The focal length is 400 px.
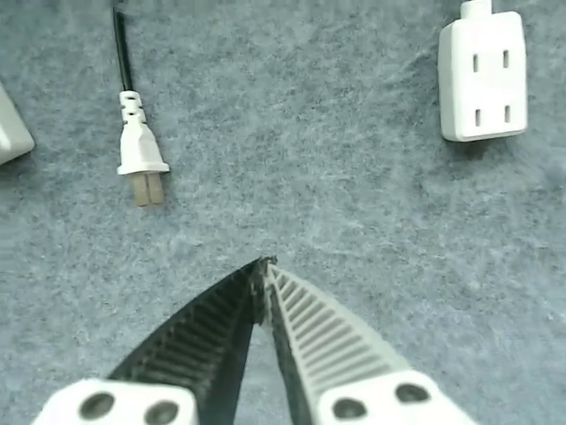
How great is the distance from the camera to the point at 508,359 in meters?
0.21

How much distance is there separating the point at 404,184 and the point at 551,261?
0.08m

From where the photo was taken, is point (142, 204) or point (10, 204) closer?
point (142, 204)

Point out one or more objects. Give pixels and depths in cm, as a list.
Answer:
- white outlet socket (482, 76): 16.0 cm
- loose white two-prong plug (141, 160): 17.7 cm

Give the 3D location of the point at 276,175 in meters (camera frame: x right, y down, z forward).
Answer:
(-0.003, -0.018, 0.194)

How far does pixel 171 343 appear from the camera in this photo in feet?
0.30

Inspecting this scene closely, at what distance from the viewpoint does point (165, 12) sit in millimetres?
181

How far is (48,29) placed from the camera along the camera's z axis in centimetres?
18.6

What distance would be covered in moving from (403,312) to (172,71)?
0.16 m

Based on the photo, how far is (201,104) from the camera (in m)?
0.19

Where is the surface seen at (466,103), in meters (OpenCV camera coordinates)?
(0.075, -0.044, 0.163)

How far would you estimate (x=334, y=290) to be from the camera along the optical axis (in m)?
0.21

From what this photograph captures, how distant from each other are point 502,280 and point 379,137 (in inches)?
3.71

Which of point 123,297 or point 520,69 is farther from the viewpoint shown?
point 123,297

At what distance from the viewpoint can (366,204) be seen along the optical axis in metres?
0.19

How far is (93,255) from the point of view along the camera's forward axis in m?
0.21

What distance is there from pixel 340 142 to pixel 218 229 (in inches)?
2.91

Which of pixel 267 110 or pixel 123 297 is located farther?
pixel 123 297
